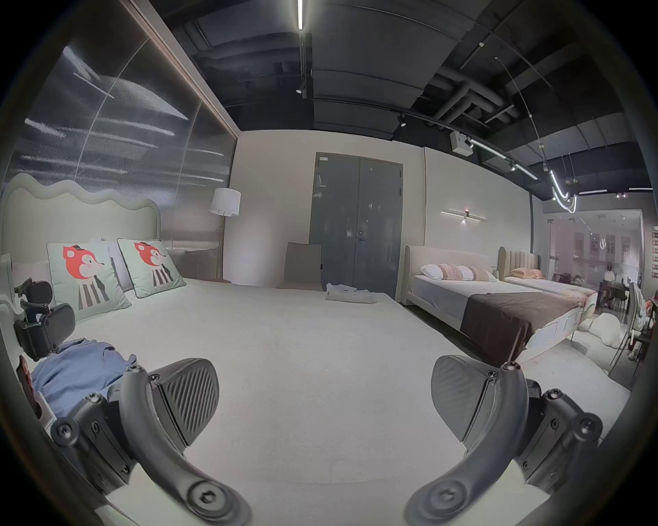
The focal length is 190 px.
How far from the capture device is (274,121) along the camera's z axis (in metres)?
2.67

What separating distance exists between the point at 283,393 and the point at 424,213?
3319 millimetres

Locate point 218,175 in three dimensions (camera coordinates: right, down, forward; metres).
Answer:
(-1.614, -1.292, 2.355)

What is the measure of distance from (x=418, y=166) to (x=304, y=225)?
2234 millimetres

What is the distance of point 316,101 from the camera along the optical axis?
6.676 feet

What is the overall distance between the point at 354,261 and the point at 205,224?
222.5 centimetres

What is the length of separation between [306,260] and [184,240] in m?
1.44

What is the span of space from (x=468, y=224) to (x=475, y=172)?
3.847 feet

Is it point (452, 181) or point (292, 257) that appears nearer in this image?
point (292, 257)

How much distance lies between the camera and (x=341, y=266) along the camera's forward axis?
295.8 cm

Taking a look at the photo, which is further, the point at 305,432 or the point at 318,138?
the point at 318,138

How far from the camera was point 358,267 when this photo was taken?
298.1cm

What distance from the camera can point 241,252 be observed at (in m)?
2.78

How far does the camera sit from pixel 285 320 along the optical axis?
0.78 meters

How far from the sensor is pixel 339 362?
49.8cm

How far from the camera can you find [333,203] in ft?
9.41

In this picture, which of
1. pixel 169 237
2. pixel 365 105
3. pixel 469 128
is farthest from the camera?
pixel 469 128

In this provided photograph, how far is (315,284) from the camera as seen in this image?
196.8 cm

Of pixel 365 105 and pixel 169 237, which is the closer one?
pixel 169 237

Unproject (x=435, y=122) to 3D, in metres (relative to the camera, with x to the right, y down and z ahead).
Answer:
(1.546, -2.070, 2.072)

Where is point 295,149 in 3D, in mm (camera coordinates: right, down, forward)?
(-530, -1841, 2746)

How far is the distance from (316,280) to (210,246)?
5.356 feet

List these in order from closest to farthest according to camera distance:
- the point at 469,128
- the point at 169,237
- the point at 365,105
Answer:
1. the point at 169,237
2. the point at 365,105
3. the point at 469,128
